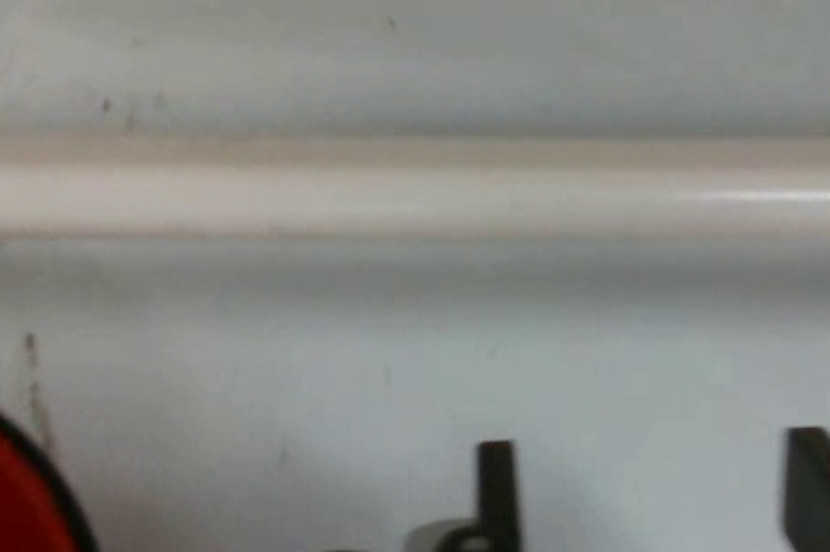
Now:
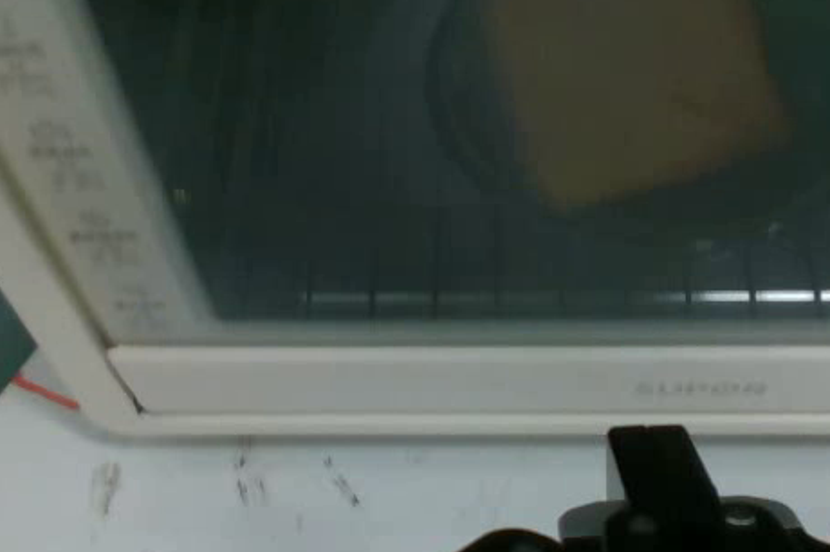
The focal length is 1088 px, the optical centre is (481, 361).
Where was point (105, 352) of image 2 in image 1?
out of view
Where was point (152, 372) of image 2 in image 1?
out of view
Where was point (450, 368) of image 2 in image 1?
out of view
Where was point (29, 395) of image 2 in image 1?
out of view
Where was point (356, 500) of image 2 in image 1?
out of view
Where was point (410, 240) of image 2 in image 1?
out of view
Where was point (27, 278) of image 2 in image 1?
out of view
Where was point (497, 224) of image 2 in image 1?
out of view
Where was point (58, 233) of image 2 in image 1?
out of view
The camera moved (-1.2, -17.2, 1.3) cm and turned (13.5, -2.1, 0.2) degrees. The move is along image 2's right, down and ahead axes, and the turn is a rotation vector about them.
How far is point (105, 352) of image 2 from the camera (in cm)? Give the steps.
In image 1: out of view, so can't triangulate
Depth by eye ≈ 36.5 cm
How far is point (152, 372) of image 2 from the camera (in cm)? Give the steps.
In image 1: out of view, so can't triangulate
Depth by eye ≈ 37.1 cm
